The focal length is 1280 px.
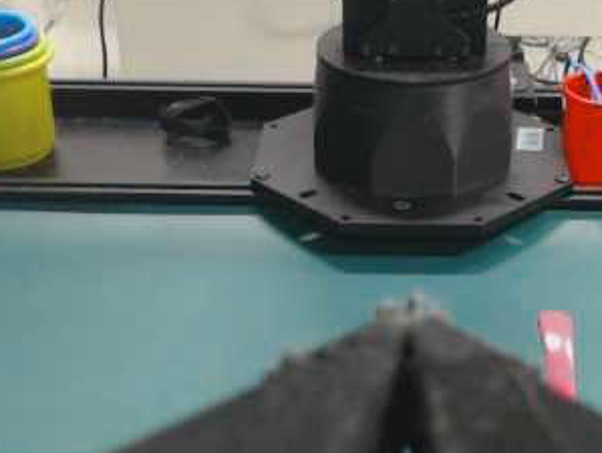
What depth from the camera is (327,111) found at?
0.777 metres

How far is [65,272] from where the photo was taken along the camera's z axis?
2.493 ft

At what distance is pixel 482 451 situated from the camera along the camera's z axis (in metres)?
0.079

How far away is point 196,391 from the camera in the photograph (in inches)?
25.70

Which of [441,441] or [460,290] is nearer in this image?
[441,441]

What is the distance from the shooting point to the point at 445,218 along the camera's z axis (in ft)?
2.505

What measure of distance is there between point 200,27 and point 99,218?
0.887 m

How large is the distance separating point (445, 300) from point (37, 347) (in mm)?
226

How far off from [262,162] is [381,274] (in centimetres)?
12.7

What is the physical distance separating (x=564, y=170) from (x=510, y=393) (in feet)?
2.551

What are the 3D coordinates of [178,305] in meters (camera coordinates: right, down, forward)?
(-0.069, 0.044, 0.726)

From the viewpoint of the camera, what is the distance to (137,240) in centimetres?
79.1

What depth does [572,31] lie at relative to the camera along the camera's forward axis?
147.4cm

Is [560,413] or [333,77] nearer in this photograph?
[560,413]

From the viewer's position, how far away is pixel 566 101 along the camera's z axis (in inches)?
34.52

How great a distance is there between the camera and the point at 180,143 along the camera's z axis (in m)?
0.910

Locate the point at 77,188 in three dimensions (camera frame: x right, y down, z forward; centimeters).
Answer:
(-14.2, -2.4, 83.5)

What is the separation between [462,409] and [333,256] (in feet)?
2.240

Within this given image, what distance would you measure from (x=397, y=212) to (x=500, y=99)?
9.1 centimetres

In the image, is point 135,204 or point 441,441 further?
point 135,204

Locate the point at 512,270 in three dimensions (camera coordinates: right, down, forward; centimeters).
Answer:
(12.6, 2.6, 75.7)
